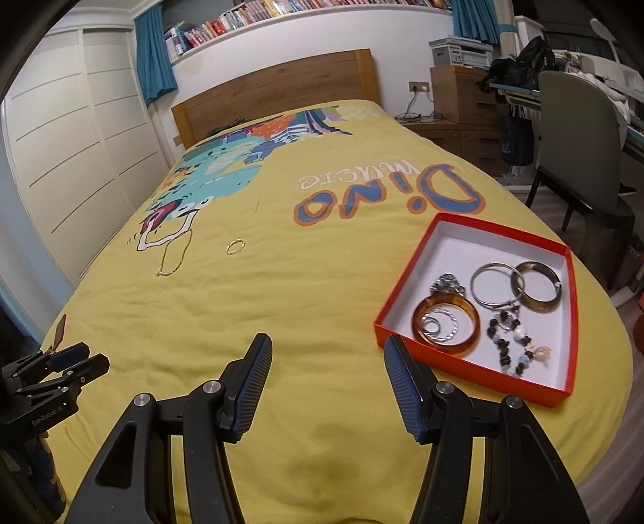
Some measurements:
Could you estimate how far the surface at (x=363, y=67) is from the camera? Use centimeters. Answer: About 127 cm from the camera.
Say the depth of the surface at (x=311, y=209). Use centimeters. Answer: It's about 45 cm away.
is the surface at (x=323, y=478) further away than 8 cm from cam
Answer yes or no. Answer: yes
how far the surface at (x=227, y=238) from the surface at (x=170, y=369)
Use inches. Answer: About 10 in.
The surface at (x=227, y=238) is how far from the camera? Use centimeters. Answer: About 44 cm from the camera.
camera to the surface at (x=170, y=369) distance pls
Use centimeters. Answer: Close to 25 cm.
